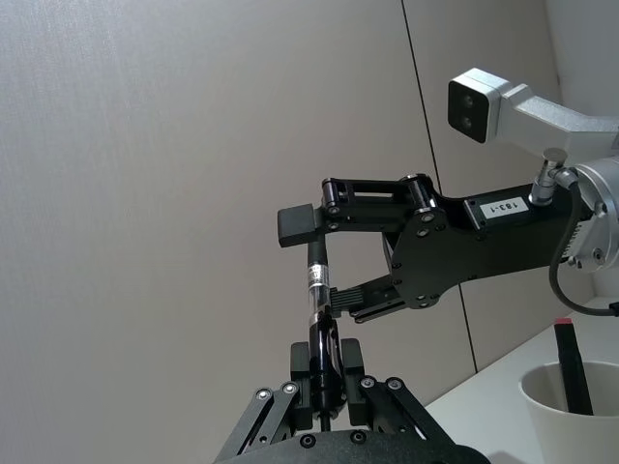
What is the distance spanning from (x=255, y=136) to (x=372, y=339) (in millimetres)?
283

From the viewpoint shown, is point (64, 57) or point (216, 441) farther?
point (216, 441)

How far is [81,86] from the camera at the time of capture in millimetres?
328

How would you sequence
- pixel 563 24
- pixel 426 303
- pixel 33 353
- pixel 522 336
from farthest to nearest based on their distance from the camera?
pixel 563 24, pixel 522 336, pixel 33 353, pixel 426 303

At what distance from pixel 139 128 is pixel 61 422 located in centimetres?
25.6

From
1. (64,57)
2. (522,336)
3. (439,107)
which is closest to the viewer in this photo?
(64,57)

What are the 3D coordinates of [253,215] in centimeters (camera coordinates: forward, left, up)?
(40.4, 6.1, 1.2)

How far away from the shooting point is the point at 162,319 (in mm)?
349

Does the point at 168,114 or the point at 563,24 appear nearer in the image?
the point at 168,114

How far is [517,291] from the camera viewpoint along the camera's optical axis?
2.101ft

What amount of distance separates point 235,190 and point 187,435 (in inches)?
9.39

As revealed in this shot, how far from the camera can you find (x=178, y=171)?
1.201ft

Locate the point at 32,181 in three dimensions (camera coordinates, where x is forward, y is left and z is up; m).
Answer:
(0.305, 0.226, 0.037)

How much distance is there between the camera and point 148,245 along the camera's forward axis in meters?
0.348

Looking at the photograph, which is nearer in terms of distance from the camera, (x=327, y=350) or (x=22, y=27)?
(x=327, y=350)

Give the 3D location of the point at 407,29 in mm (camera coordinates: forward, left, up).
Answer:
(541, -138, 282)

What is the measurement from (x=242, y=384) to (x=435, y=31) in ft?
1.813

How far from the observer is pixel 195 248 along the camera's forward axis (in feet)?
1.215

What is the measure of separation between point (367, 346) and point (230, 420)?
18.2 cm

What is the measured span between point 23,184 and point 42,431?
0.196m

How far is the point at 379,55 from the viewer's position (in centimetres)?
50.8

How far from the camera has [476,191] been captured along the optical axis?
0.596 meters

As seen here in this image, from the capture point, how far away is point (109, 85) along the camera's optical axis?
1.114 feet
